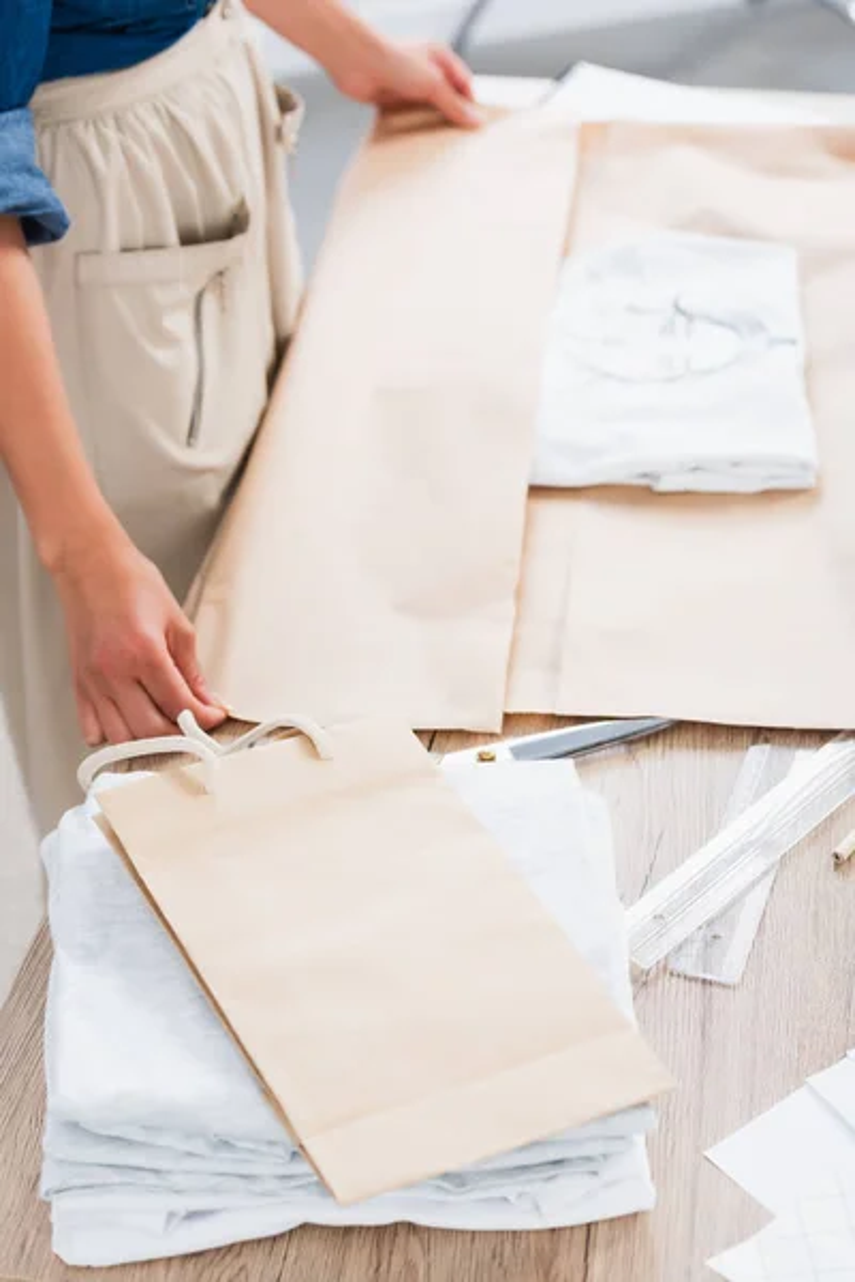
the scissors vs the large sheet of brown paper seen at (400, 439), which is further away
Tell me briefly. Farther: the large sheet of brown paper
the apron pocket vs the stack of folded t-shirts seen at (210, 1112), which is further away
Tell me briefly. Farther: the apron pocket
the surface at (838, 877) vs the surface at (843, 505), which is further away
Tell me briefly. Farther: the surface at (843, 505)
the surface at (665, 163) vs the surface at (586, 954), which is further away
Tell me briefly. Farther: the surface at (665, 163)
